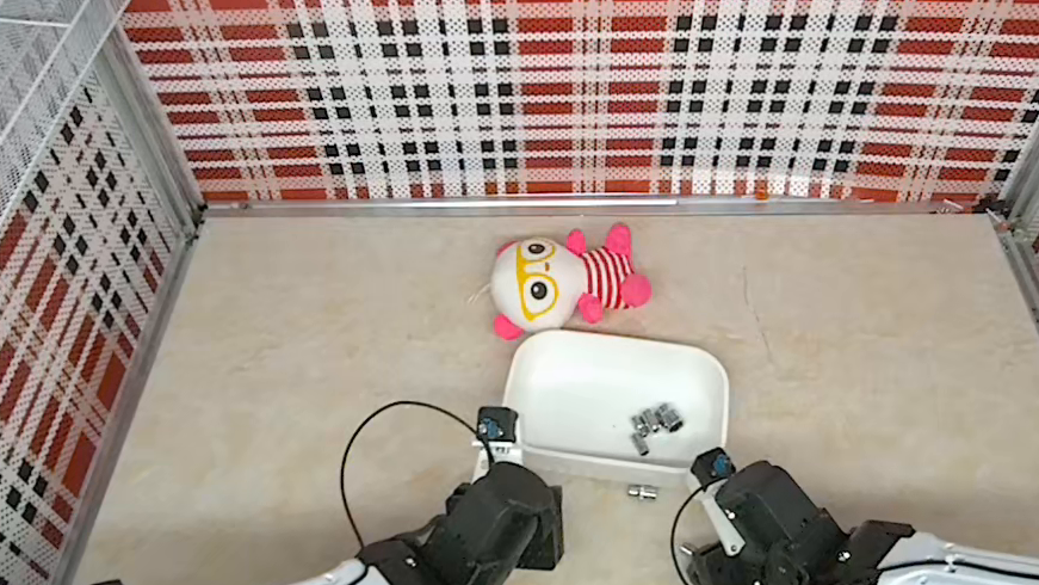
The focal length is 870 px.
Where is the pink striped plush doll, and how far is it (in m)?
(538, 283), 1.053 m
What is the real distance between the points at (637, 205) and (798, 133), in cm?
25.5
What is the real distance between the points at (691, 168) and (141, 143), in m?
0.747
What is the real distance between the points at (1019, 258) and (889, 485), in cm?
45.1
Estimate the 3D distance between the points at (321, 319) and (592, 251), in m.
0.358
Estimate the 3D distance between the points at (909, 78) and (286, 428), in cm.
89.0
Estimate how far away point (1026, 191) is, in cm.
122.4
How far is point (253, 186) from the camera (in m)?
1.267
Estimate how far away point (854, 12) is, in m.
1.059
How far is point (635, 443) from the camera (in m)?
0.989
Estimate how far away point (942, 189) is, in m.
1.264
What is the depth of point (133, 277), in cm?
114.3
